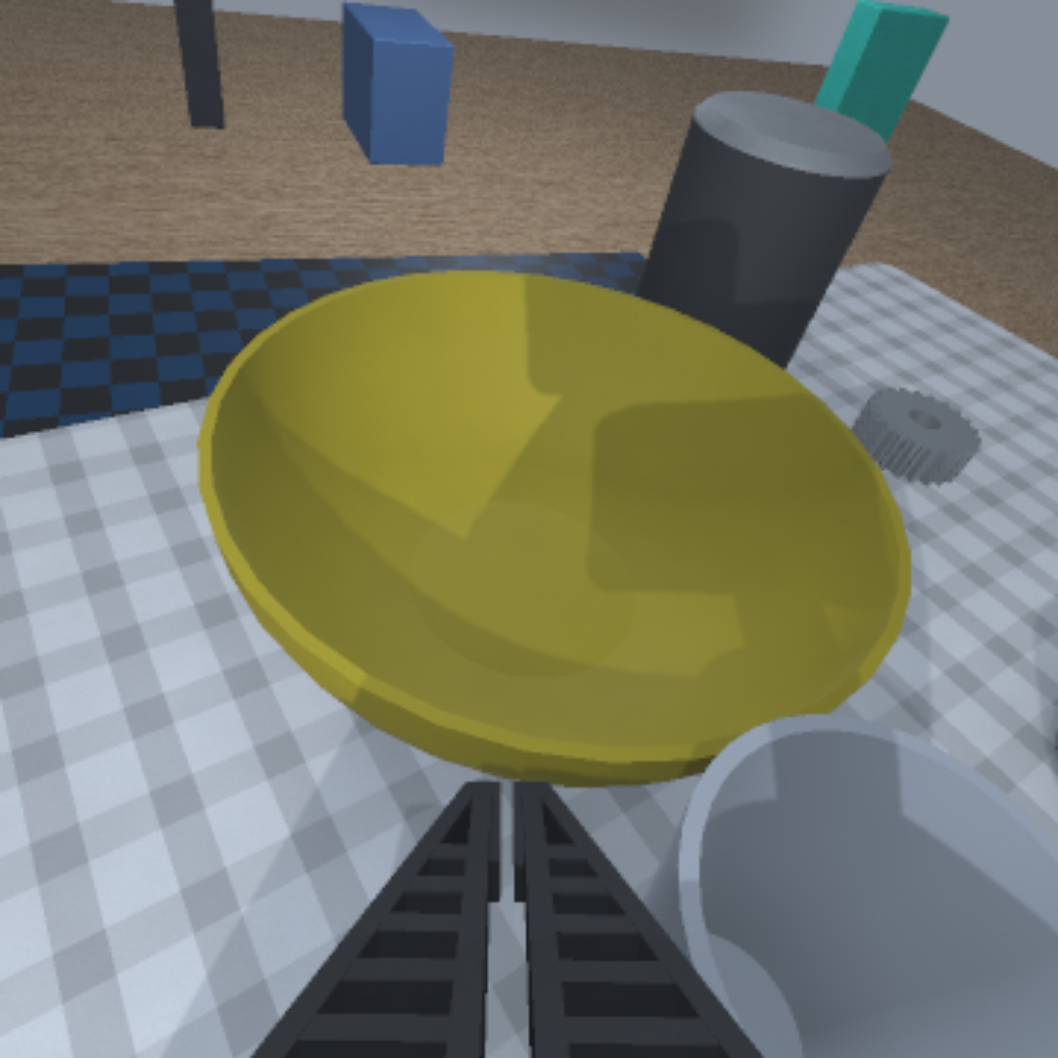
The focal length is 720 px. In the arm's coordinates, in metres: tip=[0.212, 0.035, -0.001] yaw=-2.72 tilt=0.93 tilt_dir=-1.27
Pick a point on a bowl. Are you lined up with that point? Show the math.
Bowl: pixel (548, 524)
Spot straight below the gripper: (466, 902)
Gap right in the picture: about 0.024 m
Gap up in the picture: about 0.125 m
Picture right, in the arm's axes = (cos(yaw), sin(yaw)) = (cos(-2.72), sin(-2.72)) = (-0.912, -0.409)
Picture up, in the arm's axes = (-sin(yaw), cos(yaw)) = (0.409, -0.912)
Move = gap right * picture right + gap up * picture up = 0.024 * (-0.912, -0.409) + 0.125 * (0.409, -0.912) = (0.029, -0.124) m
New position = tip + move = (0.212, 0.035) + (0.029, -0.124) = (0.241, -0.089) m
Length of the move = sqrt(0.029^2 + (-0.124)^2) = 0.127 m
Lined up (within 0.02 m)? 0.127 >= 0.02, so no
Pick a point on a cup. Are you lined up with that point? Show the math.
Cup: pixel (891, 906)
Spot straight below the gripper: (466, 902)
Gap right in the picture: about 0.075 m
Gap up in the picture: about -0.011 m
Picture right, in the arm's axes = (cos(yaw), sin(yaw)) = (cos(-2.72), sin(-2.72)) = (-0.912, -0.409)
Picture up, in the arm's axes = (-sin(yaw), cos(yaw)) = (0.409, -0.912)
Move = gap right * picture right + gap up * picture up = 0.075 * (-0.912, -0.409) + (-0.011) * (0.409, -0.912) = (-0.073, -0.021) m
New position = tip + move = (0.212, 0.035) + (-0.073, -0.021) = (0.139, 0.014) m
Length of the move = sqrt((-0.073)^2 + (-0.021)^2) = 0.076 m
Lined up (within 0.02 m)? 0.076 >= 0.02, so no
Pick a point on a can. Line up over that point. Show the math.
Can: pixel (762, 216)
Spot straight below the gripper: (466, 902)
Gap right in the picture: about 0.074 m
Gap up in the picture: about 0.175 m
Picture right, in the arm's axes = (cos(yaw), sin(yaw)) = (cos(-2.72), sin(-2.72)) = (-0.912, -0.409)
Picture up, in the arm's axes = (-sin(yaw), cos(yaw)) = (0.409, -0.912)
Move = gap right * picture right + gap up * picture up = 0.074 * (-0.912, -0.409) + 0.175 * (0.409, -0.912) = (0.004, -0.190) m
New position = tip + move = (0.212, 0.035) + (0.004, -0.190) = (0.216, -0.155) m
Length of the move = sqrt(0.004^2 + (-0.190)^2) = 0.190 m
Lined up already (within 0.02 m)? 0.190 >= 0.02, so no
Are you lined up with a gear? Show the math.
Gear: pixel (912, 442)
Spot straight below the gripper: (466, 902)
Gap right in the picture: about 0.182 m
Gap up in the picture: about 0.188 m
Picture right, in the arm's axes = (cos(yaw), sin(yaw)) = (cos(-2.72), sin(-2.72)) = (-0.912, -0.409)
Picture up, in the arm's axes = (-sin(yaw), cos(yaw)) = (0.409, -0.912)
Move = gap right * picture right + gap up * picture up = 0.182 * (-0.912, -0.409) + 0.188 * (0.409, -0.912) = (-0.089, -0.246) m
New position = tip + move = (0.212, 0.035) + (-0.089, -0.246) = (0.123, -0.211) m
Length of the move = sqrt((-0.089)^2 + (-0.246)^2) = 0.262 m
Lined up (within 0.02 m)? 0.262 >= 0.02, so no
